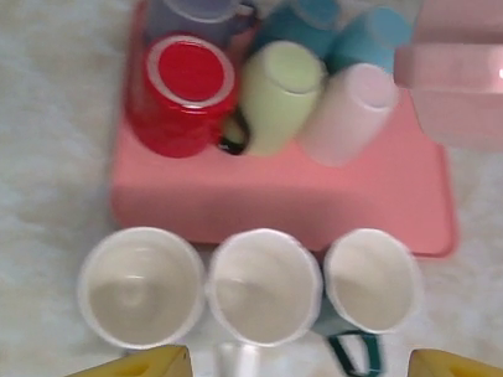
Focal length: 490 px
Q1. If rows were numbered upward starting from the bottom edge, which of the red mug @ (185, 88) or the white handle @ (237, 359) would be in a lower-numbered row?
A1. the white handle

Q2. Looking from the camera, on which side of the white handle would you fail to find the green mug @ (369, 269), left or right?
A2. left

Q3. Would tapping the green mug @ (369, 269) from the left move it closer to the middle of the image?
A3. no

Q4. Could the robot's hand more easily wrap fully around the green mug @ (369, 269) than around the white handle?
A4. no

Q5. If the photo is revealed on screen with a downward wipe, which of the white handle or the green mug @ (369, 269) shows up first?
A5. the green mug

